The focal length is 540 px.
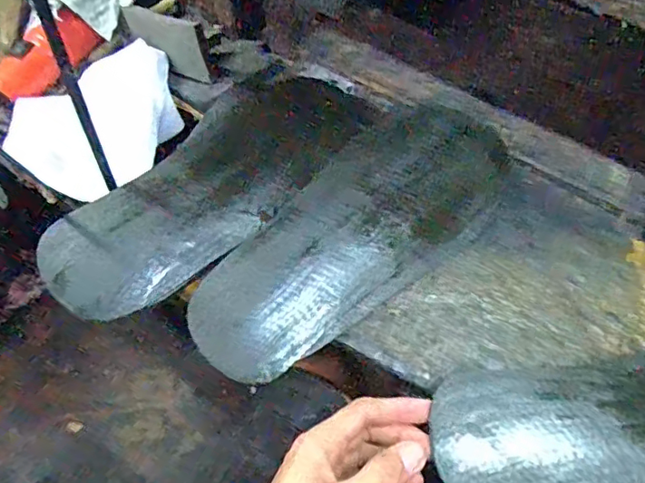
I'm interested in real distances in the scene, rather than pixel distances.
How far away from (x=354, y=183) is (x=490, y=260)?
0.127 m

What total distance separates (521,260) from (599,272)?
64 millimetres

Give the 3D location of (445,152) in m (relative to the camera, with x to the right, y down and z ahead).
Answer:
(0.103, -0.074, 0.446)

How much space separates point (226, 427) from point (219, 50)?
2.420 ft

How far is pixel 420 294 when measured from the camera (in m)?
0.418

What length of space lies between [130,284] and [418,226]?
0.217 m

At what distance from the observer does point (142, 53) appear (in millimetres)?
519

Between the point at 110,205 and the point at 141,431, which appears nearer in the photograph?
the point at 110,205

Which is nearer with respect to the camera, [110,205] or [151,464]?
[110,205]

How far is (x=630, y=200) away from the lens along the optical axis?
44.8 cm

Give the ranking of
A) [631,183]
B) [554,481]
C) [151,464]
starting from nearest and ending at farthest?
[554,481] < [631,183] < [151,464]

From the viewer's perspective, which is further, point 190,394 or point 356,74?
point 190,394

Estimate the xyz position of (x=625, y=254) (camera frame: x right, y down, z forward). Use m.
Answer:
(0.250, 0.011, 0.436)

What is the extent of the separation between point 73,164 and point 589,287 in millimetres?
547

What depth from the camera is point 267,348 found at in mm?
372

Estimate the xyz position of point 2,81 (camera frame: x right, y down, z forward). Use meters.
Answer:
(-0.283, -0.142, 0.493)

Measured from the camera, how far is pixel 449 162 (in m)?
0.443

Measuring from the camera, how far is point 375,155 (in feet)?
1.441

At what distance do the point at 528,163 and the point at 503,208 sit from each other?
5.1 cm

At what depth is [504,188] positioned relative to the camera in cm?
45.1

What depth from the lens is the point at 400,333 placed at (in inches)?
16.05

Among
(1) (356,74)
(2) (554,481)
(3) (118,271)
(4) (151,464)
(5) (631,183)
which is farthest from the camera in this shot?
(4) (151,464)

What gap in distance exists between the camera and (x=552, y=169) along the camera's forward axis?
0.461m
